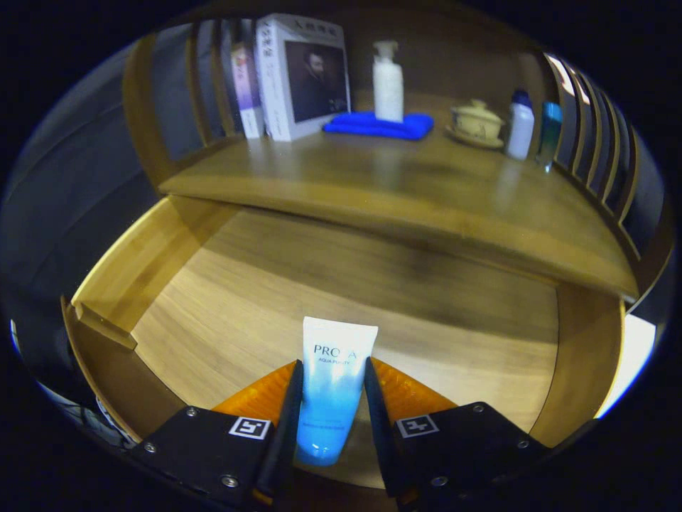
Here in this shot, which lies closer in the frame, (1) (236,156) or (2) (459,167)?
(2) (459,167)

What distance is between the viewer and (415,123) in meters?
0.275

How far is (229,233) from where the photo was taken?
0.303 metres

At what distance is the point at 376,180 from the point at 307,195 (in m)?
0.054

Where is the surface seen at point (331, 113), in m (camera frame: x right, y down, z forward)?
(-0.012, -0.261, 0.305)

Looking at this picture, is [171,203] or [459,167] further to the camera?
[171,203]

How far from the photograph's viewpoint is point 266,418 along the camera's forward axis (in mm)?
68

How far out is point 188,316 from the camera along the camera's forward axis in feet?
0.677

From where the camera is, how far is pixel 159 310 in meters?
0.210

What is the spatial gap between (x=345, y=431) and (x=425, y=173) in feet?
0.757

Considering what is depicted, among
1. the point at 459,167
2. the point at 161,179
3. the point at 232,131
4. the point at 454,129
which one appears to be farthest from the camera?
the point at 232,131

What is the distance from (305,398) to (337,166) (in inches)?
8.09

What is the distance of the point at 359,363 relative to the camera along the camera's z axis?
12.6 cm

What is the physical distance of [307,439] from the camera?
10.3cm

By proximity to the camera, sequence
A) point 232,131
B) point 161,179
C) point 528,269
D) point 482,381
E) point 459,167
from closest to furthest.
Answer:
point 528,269
point 482,381
point 459,167
point 161,179
point 232,131

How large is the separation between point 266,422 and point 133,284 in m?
0.262

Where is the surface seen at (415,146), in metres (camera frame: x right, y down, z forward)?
(0.090, -0.152, 0.241)

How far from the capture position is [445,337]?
0.601 ft

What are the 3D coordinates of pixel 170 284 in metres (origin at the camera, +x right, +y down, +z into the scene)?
(-0.219, 0.040, 0.239)

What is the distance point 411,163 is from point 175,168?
291 mm

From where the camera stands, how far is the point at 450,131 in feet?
0.856

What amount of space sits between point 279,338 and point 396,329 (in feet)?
0.346

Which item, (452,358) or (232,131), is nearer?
(452,358)
